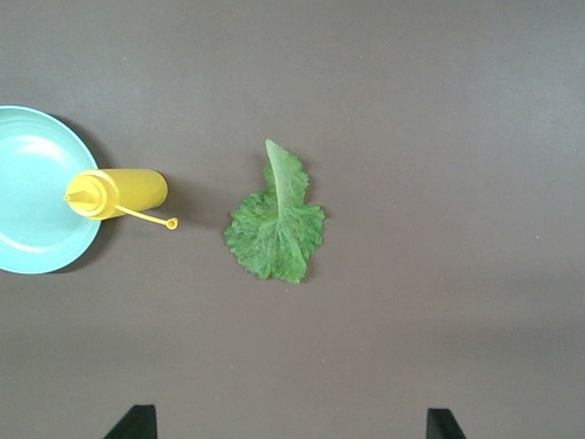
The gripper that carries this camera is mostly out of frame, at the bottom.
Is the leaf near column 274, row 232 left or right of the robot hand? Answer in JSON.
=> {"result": "left"}
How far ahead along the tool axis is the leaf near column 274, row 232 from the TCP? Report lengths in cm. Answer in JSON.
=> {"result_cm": 40.5}
